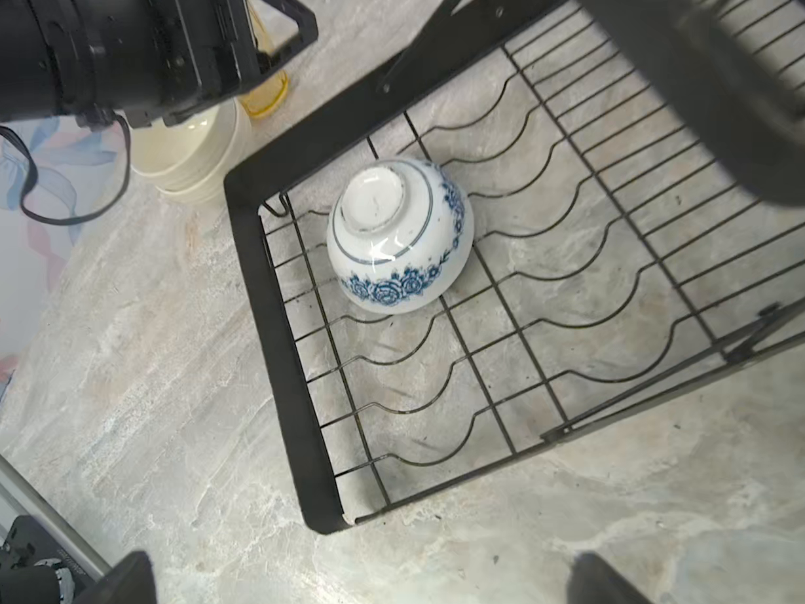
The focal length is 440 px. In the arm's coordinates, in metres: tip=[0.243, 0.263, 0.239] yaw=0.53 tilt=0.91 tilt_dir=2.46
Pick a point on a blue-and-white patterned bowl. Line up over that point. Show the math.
Blue-and-white patterned bowl: pixel (402, 217)
Where the gripper would land: (499, 527)
Error right in the picture ~ -0.032 m
Error up in the picture ~ 0.180 m
Picture right, in the arm's axes = (cos(yaw), sin(yaw)) = (cos(0.53), sin(0.53)) = (0.863, 0.506)
Picture up, in the arm's axes = (-sin(yaw), cos(yaw)) = (-0.506, 0.863)
Move = error right * picture right + error up * picture up = -0.032 * (0.863, 0.506) + 0.180 * (-0.506, 0.863) = (-0.119, 0.139) m
New position = tip + move = (0.243, 0.263) + (-0.119, 0.139) = (0.124, 0.402) m
Distance to move = sqrt((-0.119)**2 + 0.139**2) = 0.183 m
Already lined up (within 0.02 m)? 0.183 >= 0.02, so no
